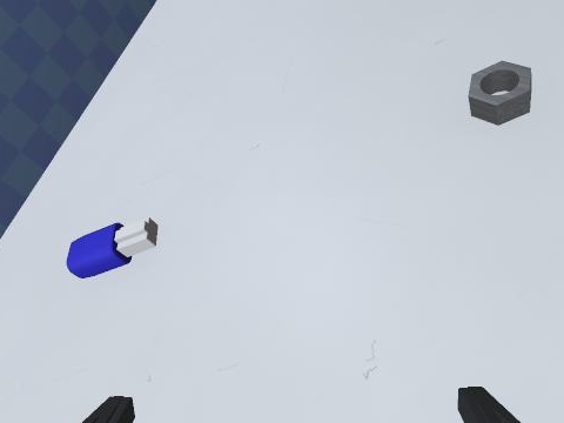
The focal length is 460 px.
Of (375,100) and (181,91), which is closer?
(375,100)

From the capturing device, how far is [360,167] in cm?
17.6

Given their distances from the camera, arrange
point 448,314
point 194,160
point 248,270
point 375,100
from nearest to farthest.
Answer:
1. point 448,314
2. point 248,270
3. point 375,100
4. point 194,160

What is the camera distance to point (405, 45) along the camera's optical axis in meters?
0.205

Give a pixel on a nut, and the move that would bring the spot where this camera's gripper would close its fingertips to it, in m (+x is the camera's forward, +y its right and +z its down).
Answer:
(496, 84), offset (0.052, 0.075, -0.094)

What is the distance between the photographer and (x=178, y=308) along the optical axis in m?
0.174

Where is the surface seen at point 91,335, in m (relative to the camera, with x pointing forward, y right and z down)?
(0.185, -0.076, 0.050)

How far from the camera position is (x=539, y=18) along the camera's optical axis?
180 mm

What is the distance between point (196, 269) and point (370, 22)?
147 mm

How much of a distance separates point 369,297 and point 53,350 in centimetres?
13.3

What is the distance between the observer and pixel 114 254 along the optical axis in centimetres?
19.1

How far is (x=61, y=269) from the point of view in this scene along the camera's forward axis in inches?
8.58

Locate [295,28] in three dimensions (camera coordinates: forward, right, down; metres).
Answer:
(0.253, 0.008, -0.101)

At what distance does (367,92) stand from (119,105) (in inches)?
6.55

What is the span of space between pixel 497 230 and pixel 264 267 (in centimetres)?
7.9

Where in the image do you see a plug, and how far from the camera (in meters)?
(111, 247), 0.191 meters

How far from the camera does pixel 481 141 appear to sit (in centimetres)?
15.8

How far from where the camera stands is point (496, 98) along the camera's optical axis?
153mm
